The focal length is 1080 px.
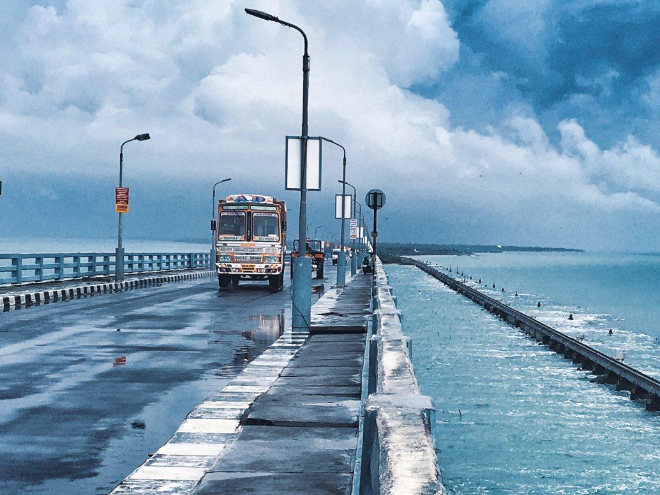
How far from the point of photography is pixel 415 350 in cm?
4011

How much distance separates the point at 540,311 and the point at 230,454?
59173 millimetres

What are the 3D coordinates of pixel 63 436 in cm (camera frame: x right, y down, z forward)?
(-295, 213, 1234)

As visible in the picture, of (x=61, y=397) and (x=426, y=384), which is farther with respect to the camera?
(x=426, y=384)

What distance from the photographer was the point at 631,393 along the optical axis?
27.4 metres

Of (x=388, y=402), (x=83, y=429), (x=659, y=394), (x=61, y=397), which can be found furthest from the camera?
(x=659, y=394)

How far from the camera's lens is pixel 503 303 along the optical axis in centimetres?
6192

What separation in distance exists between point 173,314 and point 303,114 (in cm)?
960

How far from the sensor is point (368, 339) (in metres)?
16.9

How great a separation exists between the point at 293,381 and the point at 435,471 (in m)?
7.84

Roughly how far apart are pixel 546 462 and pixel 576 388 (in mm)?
10578

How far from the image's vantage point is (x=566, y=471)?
59.1 ft

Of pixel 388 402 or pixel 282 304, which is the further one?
pixel 282 304

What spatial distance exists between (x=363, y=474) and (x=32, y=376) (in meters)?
11.6

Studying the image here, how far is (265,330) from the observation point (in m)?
26.5

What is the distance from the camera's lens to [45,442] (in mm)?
11985

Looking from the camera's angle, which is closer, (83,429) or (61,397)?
(83,429)

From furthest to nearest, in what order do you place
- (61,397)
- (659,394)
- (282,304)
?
1. (282,304)
2. (659,394)
3. (61,397)

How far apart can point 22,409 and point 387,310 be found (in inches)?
549

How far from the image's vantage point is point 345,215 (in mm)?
62361

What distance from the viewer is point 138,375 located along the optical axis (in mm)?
17793

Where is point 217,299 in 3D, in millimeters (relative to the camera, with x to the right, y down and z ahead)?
(-4223, 2031, 41767)

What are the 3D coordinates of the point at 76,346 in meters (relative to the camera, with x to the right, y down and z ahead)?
(-5.18, 2.07, 22.82)
